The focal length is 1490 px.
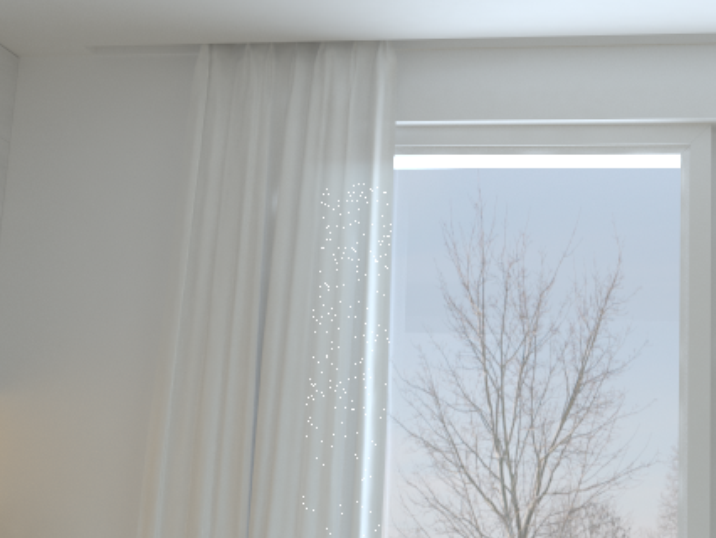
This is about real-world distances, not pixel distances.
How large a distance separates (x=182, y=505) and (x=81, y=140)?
127 centimetres

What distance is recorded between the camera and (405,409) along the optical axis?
4645 millimetres

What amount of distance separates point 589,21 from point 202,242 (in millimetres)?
1394

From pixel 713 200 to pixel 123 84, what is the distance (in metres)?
1.97

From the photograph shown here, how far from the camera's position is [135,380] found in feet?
15.6

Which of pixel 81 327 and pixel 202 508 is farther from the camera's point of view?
pixel 81 327

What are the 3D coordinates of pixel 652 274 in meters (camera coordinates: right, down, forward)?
(0.90, 0.02, 4.54)

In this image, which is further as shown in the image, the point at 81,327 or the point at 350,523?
the point at 81,327

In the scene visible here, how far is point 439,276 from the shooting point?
15.4ft

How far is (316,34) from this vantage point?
15.3 feet

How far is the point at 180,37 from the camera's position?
4776mm

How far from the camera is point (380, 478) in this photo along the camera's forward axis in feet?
14.8

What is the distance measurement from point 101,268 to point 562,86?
1.60m

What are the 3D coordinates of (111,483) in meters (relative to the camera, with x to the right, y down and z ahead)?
(-0.77, 0.67, 4.72)

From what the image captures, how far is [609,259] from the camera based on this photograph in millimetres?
4583

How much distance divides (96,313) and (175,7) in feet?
3.40

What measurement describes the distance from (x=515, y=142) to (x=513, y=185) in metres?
0.14

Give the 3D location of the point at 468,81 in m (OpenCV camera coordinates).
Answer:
(0.35, -0.60, 4.69)

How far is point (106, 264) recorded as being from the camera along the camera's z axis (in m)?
4.86

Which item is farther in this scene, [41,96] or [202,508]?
[41,96]

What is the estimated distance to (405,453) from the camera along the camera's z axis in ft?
15.2
